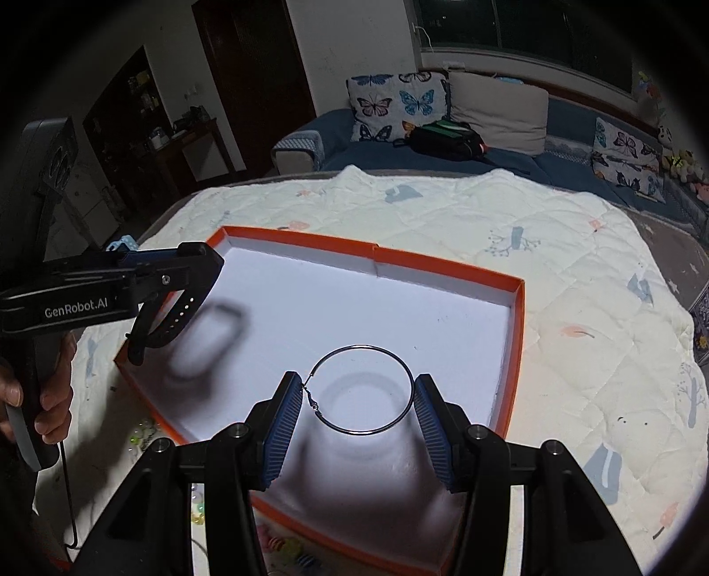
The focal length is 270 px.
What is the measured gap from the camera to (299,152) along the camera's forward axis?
3.739 feet

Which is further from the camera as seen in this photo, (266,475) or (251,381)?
(251,381)

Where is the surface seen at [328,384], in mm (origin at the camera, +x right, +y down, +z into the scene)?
(-18, 51, 173)

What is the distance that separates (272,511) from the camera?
0.343 feet

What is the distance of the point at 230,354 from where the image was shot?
19.9 centimetres

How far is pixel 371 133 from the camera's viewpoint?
140.2 cm

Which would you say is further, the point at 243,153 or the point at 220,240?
the point at 243,153

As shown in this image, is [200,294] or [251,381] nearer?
[200,294]

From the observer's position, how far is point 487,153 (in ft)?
3.802

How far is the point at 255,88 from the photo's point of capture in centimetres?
159.3

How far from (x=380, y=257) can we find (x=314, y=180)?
243 mm

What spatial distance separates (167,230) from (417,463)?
0.522m

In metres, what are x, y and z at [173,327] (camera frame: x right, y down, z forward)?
(-0.118, 0.013, 0.147)

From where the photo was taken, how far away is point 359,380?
0.171m

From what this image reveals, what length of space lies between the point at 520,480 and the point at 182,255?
224 millimetres

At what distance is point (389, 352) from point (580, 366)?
5.57 inches

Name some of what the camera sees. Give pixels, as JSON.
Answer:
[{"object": "thin metal hoop earring", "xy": [361, 390]}, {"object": "band", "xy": [168, 319]}]

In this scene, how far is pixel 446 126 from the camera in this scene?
46.31 inches
